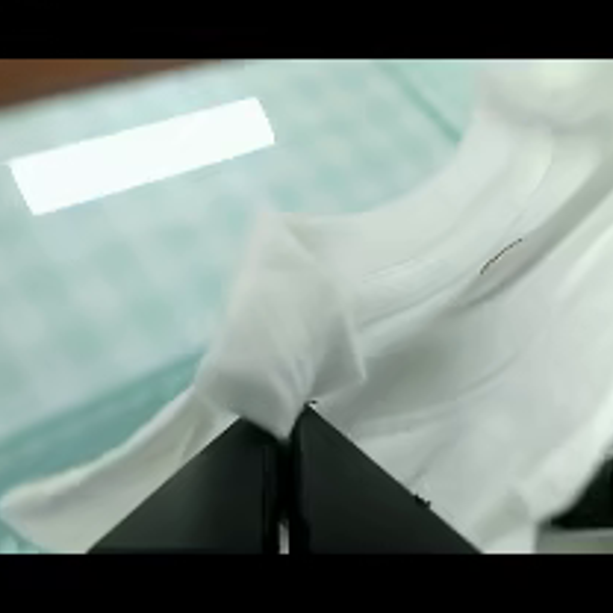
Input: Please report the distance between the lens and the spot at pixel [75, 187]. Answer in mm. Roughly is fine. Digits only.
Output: 747
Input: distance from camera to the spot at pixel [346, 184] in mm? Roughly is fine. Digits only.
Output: 894
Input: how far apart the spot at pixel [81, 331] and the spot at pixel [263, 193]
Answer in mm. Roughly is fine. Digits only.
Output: 286
